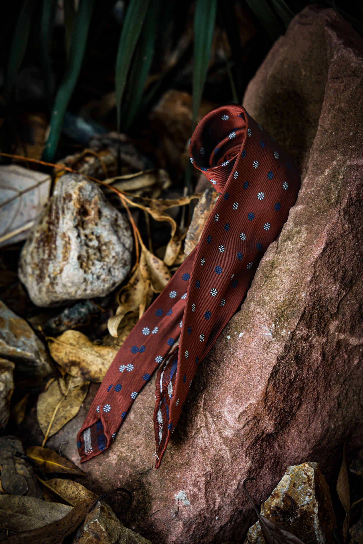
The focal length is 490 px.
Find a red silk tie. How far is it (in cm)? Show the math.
Location: (200, 277)
Opposite edges: (85, 459), (267, 135)
Apparent size = sqrt((267 - 85)^2 + (459 - 135)^2) = 372 px
Real size: about 39.8 cm
Distance from the camera = focal length * real size / apparent size = 490 * 39.8 / 372 = 52.4 cm
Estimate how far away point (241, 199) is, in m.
0.51
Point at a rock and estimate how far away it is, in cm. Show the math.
Location: (75, 246)
Opposite edges: (51, 304), (98, 187)
Apparent size = sqrt((98 - 51)^2 + (304 - 187)^2) = 126 px
Real size: about 15.7 cm
Distance from the camera = focal length * real size / apparent size = 490 * 15.7 / 126 = 61.1 cm
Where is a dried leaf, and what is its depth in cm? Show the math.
Location: (60, 403)
Opposite edges: (42, 444), (79, 378)
Apparent size = sqrt((79 - 42)^2 + (444 - 378)^2) = 76 px
Real size: about 9.1 cm
Distance from the camera = focal length * real size / apparent size = 490 * 9.1 / 76 = 58.7 cm
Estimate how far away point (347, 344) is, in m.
0.51
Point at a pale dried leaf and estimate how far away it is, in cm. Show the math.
Location: (81, 355)
Opposite edges: (47, 339), (108, 367)
Apparent size = sqrt((108 - 47)^2 + (367 - 339)^2) = 67 px
Real size: about 8.0 cm
Distance from the camera = focal length * real size / apparent size = 490 * 8.0 / 67 = 58.5 cm
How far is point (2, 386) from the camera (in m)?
0.53
